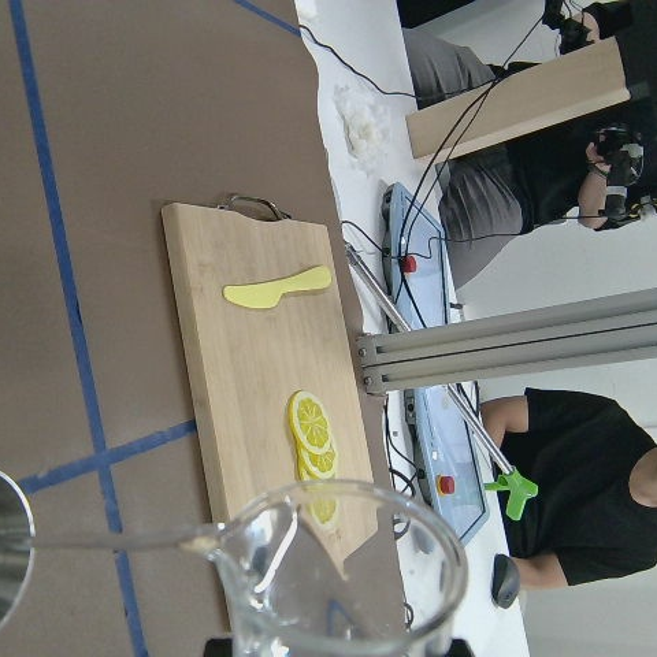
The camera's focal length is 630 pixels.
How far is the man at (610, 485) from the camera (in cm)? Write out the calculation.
Actual size ≈ 43.9 cm
Opposite edges: (594, 396), (627, 574)
Size in the image = √((627 - 594)² + (574 - 396)²) = 181 px
Depth = focal length × actual size / size in the image = 630 × 43.9 / 181 = 152.8 cm
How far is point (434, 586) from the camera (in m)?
0.158
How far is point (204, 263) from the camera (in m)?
0.500
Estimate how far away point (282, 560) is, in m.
0.136
